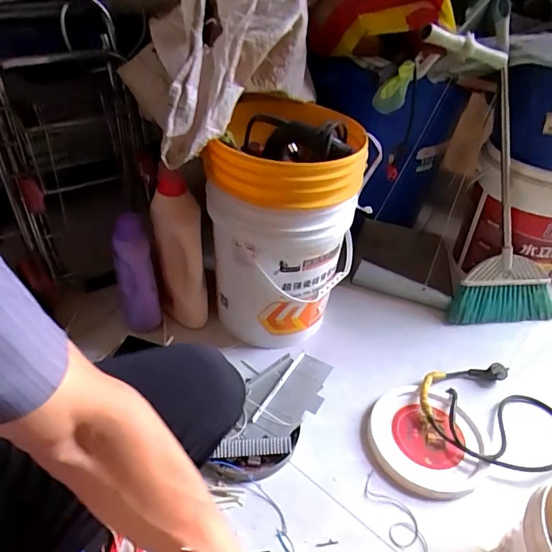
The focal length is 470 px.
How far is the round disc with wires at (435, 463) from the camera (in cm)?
89.5
